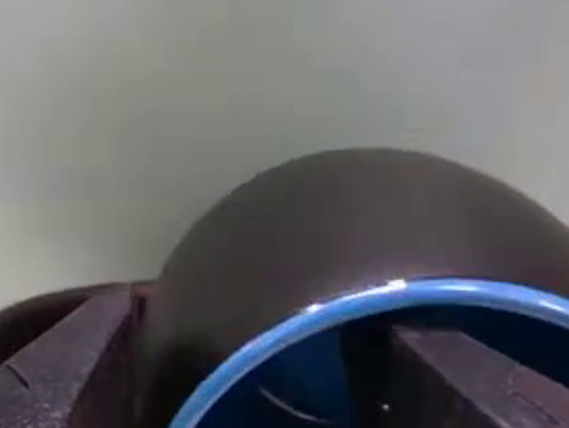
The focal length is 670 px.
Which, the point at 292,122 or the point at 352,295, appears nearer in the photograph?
the point at 352,295

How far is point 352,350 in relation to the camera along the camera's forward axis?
0.345 feet

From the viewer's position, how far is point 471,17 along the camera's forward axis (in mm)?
195

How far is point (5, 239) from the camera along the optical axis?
199 millimetres

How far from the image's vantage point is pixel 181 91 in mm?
194

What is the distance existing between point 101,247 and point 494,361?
0.475 feet

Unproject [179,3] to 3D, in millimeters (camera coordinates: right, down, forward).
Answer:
(-31, -61, 189)

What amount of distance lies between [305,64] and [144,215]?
0.065 metres

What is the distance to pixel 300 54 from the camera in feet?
0.637

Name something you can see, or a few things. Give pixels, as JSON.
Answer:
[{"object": "handle", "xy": [1, 332]}]

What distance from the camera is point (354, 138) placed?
0.199m

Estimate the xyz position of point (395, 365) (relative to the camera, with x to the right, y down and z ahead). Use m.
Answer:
(0.014, 0.020, 0.090)

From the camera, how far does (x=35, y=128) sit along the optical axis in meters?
0.193

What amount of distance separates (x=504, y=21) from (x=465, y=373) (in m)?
0.144

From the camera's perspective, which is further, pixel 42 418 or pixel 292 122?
pixel 292 122

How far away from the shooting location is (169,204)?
7.88 inches

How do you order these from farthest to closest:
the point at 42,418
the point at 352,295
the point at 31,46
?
the point at 31,46, the point at 352,295, the point at 42,418
